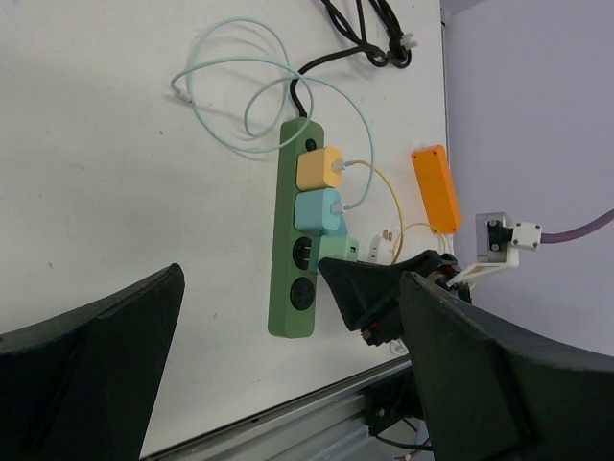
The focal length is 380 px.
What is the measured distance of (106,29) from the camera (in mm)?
304

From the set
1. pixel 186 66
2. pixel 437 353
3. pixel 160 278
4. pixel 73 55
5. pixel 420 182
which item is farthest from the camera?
pixel 420 182

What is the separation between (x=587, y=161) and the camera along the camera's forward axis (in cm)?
65.6

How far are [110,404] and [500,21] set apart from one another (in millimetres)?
931

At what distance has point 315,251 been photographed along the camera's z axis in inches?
15.93

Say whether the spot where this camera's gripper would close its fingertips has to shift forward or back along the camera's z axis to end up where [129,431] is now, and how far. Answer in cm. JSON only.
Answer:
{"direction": "back", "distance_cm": 4.3}

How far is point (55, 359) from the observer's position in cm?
7.4

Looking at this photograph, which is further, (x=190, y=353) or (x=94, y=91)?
(x=190, y=353)

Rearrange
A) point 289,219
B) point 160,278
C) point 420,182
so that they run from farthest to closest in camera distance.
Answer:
point 420,182 > point 289,219 > point 160,278

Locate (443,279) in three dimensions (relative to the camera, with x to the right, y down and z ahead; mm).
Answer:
(110, 37, 298)

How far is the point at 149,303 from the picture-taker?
0.12 meters

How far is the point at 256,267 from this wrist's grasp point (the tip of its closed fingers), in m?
0.26

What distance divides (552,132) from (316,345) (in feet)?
1.97

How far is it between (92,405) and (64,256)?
233 millimetres

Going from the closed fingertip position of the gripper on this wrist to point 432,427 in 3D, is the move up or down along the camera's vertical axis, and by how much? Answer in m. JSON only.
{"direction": "down", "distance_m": 0.040}

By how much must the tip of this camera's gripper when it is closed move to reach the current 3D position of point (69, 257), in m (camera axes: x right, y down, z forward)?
(-0.173, 0.001, 0.132)

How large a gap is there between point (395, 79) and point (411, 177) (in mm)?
166

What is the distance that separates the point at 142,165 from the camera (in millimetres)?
323

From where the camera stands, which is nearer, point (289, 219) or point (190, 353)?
point (190, 353)

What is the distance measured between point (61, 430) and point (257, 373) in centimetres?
34.5

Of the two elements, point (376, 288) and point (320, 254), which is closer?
point (376, 288)

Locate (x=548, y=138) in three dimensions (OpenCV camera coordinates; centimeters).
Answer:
(45.6, -17.7, 69.9)

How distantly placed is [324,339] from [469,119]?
595 mm

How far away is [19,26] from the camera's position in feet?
0.86

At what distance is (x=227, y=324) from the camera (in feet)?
1.25

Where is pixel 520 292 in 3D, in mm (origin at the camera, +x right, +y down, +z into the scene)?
(422, 117, 731)

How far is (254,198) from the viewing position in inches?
16.10
